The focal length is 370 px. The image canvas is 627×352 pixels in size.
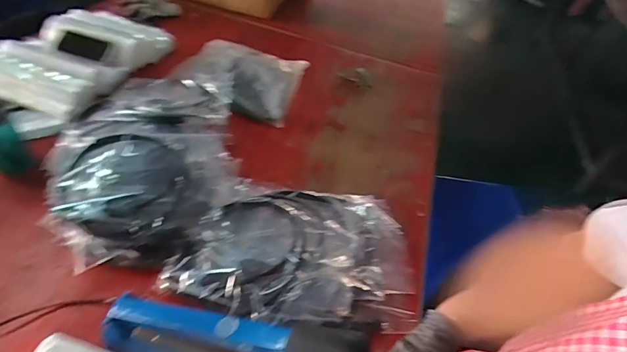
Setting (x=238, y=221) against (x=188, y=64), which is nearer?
(x=238, y=221)

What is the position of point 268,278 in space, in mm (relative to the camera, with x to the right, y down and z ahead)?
(-77, 174, 631)

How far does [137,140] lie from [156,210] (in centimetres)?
17.2

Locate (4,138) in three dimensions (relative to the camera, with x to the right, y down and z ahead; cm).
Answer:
(-60.2, -7.2, 72.1)

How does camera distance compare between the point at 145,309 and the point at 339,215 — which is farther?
the point at 339,215

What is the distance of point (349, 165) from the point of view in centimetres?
90.4

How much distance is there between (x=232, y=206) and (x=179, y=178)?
116 millimetres

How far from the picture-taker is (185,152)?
79.3 cm

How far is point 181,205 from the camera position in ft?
2.283

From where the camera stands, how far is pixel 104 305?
1.959 ft

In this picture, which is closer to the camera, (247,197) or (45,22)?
(247,197)

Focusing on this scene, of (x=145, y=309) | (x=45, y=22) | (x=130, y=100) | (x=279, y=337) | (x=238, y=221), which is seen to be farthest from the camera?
(x=45, y=22)

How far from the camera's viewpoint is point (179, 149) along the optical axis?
0.804 meters

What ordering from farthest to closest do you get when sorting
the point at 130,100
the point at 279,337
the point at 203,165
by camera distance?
the point at 130,100 > the point at 203,165 > the point at 279,337

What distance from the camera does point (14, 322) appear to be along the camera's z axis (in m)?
0.572

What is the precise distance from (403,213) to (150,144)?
556 mm

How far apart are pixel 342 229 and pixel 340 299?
0.507 ft

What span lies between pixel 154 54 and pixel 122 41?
84mm

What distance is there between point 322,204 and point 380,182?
0.188m

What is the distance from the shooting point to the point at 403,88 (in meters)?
1.167

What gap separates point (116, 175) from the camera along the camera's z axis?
69.4cm

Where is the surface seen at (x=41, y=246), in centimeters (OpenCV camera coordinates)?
(-47.6, 12.3, 64.6)

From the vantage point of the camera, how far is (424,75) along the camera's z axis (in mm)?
1226
